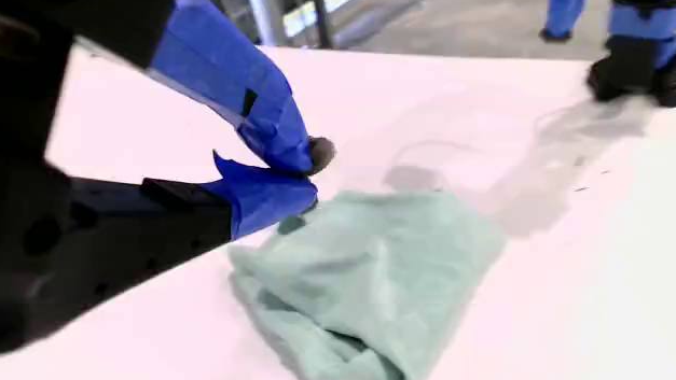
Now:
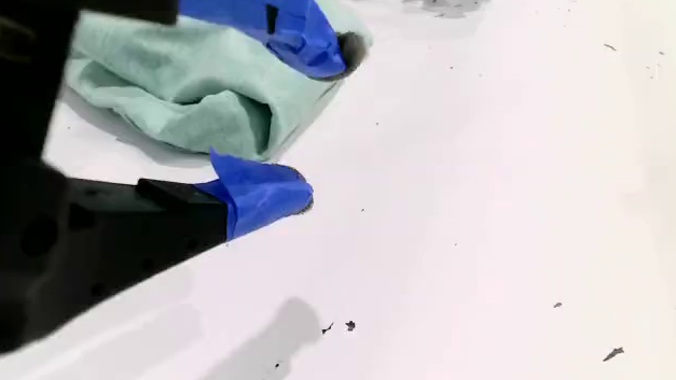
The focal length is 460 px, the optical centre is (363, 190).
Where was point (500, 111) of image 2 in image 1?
[643, 359]
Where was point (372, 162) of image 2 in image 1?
out of view
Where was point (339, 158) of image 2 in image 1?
out of view
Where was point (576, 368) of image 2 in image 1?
out of view
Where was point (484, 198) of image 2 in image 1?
out of view
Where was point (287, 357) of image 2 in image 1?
out of view
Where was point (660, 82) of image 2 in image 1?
out of view
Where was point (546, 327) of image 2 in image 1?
out of view
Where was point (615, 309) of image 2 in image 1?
out of view
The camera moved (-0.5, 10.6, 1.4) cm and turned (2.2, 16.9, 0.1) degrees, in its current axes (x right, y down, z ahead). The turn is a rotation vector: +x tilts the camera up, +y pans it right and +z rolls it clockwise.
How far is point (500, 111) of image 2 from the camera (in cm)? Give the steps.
In image 1: (643, 359)
Lens distortion: too large to triangulate
Depth by eye: about 17.5 cm
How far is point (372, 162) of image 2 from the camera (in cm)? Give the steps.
In image 1: out of view, so can't triangulate
Depth by eye: about 15.2 cm
